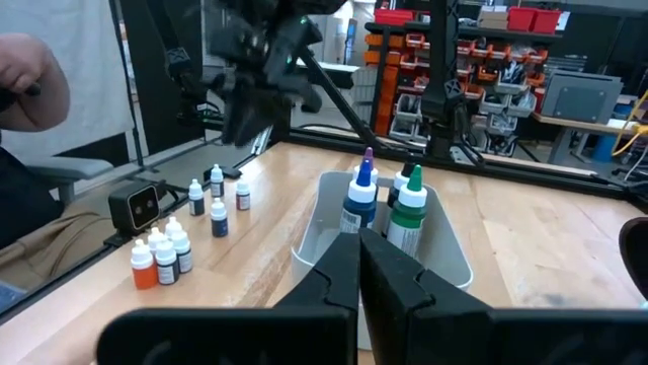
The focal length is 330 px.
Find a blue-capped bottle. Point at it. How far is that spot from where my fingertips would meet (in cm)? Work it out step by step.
Where the fingertips would meet: at (357, 239), depth ≈ 10.9 cm
Blue-capped bottle: at (358, 206), depth ≈ 33.5 cm
Forward = object depth − fingertip depth = 33.5 − 10.9 = 22.6 cm
Right of the fingertips ≈ 2.3 cm
Down from the fingertips ≈ 0.5 cm
Total distance = √(forward² + right² + down²) = √(22.6² + 2.3² + 0.5²) = 22.7 cm
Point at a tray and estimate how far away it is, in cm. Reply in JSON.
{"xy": [439, 253], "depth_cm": 30.6}
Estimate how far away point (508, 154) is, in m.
2.122
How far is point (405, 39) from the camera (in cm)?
222.4
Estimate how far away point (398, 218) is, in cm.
33.9
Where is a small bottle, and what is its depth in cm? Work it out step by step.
Location: (143, 264)
Edges: (139, 240), (147, 288)
Apparent size = √((147 − 139)² + (288 − 240)²) = 49 px
Actual size ≈ 4.6 cm
Distance from the camera = focal length × actual size / apparent size = 330 × 4.6 / 49 = 31.0 cm
